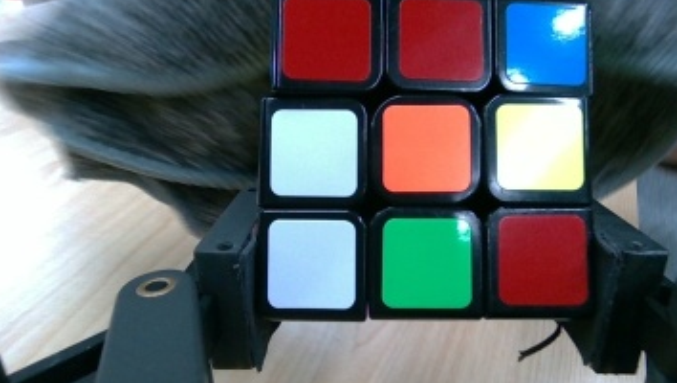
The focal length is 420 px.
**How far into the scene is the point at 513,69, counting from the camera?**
0.078 metres.

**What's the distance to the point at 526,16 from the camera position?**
0.078 metres.

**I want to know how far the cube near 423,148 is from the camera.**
0.078 metres.

